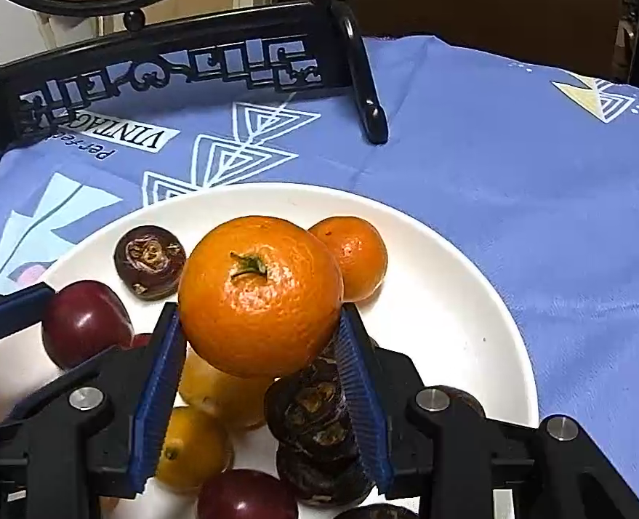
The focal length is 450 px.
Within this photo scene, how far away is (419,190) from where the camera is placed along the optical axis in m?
0.301

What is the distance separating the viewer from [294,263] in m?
0.108

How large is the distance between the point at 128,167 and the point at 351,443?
11.29 inches

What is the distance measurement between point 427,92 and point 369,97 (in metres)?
0.079

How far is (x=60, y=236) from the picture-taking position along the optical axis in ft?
0.935

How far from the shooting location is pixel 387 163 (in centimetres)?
32.5

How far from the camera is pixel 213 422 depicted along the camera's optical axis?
0.545 feet

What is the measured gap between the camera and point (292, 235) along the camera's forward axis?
0.373 feet

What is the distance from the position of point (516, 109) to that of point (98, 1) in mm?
374

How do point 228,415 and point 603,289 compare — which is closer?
point 228,415

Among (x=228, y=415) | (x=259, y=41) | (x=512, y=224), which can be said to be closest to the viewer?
(x=228, y=415)

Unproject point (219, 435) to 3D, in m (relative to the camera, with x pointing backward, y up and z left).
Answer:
(-0.164, -0.070, 0.037)

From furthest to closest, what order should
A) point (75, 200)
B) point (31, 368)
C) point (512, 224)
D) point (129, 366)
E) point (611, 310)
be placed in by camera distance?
point (75, 200), point (512, 224), point (611, 310), point (31, 368), point (129, 366)

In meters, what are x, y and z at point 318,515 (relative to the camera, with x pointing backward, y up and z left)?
(-0.164, -0.107, -0.003)

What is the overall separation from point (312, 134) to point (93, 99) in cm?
20.8

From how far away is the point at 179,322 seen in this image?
0.362 feet

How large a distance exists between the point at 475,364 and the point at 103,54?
36.3cm

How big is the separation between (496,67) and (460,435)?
43.9 centimetres

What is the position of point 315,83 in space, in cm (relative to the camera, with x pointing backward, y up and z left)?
(-38.3, 15.8, 0.2)

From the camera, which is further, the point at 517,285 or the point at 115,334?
the point at 517,285

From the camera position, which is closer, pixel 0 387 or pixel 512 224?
pixel 0 387

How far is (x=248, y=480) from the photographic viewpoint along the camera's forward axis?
145 mm

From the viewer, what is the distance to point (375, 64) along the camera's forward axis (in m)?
0.422
